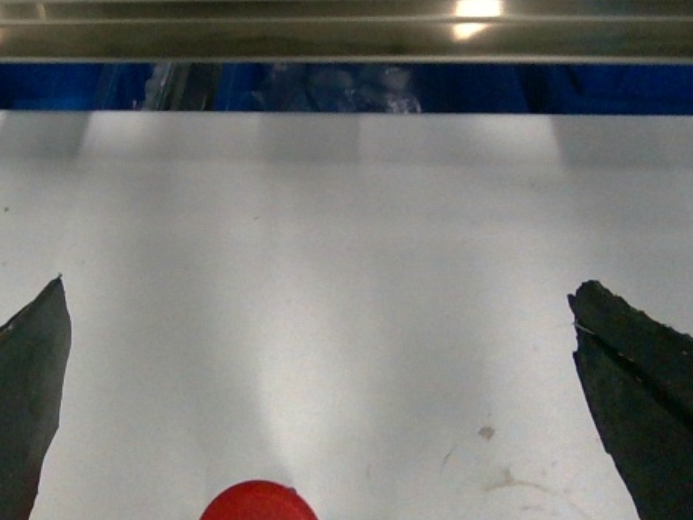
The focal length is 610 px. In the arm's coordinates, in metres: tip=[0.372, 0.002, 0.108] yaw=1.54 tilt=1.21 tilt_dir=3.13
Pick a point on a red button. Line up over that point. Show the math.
Red button: at (253, 507)
Where the gripper would land: (318, 517)
Gap right in the image ≈ -0.020 m
Gap up in the image ≈ -0.009 m
Image right, in the arm's axes = (cos(yaw), sin(yaw)) = (cos(1.54), sin(1.54)) = (0.031, 1.000)
Image up, in the arm's axes = (-sin(yaw), cos(yaw)) = (-1.000, 0.031)
Move = gap right × image right + gap up × image up = -0.020 × (0.031, 1.000) + (-0.009) × (-1.000, 0.031) = (0.008, -0.020) m
Target = tip + move = (0.372, 0.002) + (0.008, -0.020) = (0.380, -0.018) m
Distance to move = √(0.008² + (-0.020)²) = 0.022 m
Already lined up (within 0.02 m)? 0.022 ≥ 0.02, so no
